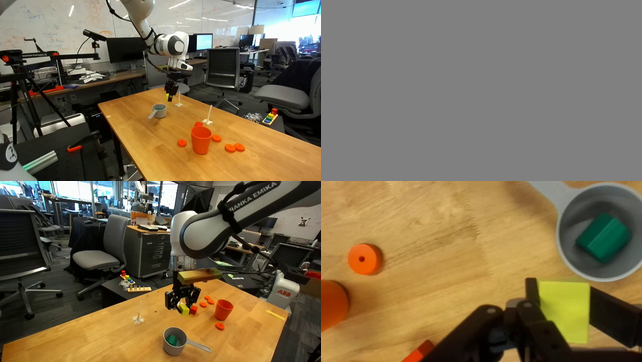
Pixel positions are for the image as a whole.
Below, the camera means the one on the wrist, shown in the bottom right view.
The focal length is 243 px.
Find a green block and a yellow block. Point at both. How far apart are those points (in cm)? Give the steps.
Green block: pixel (603, 238), depth ≈ 23.8 cm
Yellow block: pixel (564, 310), depth ≈ 15.0 cm
Difference across the image ≈ 7.8 cm
Depth difference = 23.8 - 15.0 = 8.8 cm
Total distance = sqrt(difference across the image^2 + depth difference^2) = sqrt(7.8^2 + 8.8^2) = 11.8 cm
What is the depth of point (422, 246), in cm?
28.8
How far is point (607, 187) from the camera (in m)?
0.218
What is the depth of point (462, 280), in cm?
28.8
